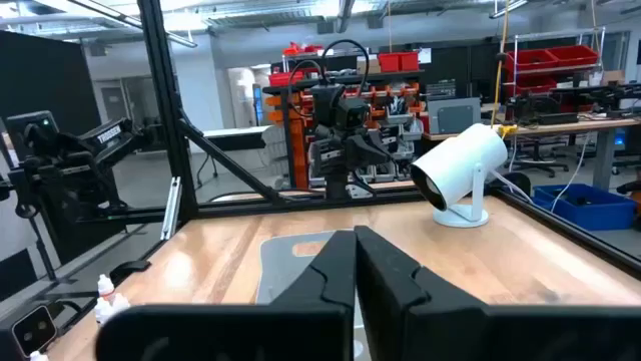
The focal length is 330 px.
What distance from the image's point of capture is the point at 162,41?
26.87 inches

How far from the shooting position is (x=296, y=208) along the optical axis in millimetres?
771

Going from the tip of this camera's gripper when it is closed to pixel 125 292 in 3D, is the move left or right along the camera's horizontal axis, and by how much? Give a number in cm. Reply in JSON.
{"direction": "left", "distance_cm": 30.6}

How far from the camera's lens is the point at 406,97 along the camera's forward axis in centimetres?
220.7

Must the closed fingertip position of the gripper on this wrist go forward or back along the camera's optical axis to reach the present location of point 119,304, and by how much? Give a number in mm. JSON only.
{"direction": "forward", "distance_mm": 278}

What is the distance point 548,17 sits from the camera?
390.9cm

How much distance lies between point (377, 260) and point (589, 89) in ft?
10.967

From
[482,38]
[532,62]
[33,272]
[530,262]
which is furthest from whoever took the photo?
[482,38]

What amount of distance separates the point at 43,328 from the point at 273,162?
2.468 metres

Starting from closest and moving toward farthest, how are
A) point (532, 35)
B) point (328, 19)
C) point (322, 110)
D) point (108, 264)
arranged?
1. point (322, 110)
2. point (108, 264)
3. point (532, 35)
4. point (328, 19)

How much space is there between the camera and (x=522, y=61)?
3.417m

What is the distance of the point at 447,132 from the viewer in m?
2.257

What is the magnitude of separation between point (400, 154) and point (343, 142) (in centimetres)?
174.2

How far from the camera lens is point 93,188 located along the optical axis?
771 millimetres

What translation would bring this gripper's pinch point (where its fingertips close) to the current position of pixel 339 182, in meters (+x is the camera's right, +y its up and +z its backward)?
(0.029, 0.020, -0.652)

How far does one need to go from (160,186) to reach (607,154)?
4.152 meters

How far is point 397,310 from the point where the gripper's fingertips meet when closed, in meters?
0.046

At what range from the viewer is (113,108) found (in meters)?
4.516

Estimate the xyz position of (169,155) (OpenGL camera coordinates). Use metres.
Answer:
(-0.345, 0.060, -0.734)

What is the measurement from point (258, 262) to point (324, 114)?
303mm

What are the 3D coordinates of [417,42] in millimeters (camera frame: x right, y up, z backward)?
(1260, 1853, -4306)

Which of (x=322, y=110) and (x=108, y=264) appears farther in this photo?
(x=108, y=264)

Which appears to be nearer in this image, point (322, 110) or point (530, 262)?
point (530, 262)

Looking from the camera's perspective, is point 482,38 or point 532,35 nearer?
point 532,35

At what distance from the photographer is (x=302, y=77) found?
2268 mm

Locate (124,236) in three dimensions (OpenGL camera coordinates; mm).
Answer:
(-1849, -502, -3030)

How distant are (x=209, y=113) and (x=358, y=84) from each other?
10.599ft
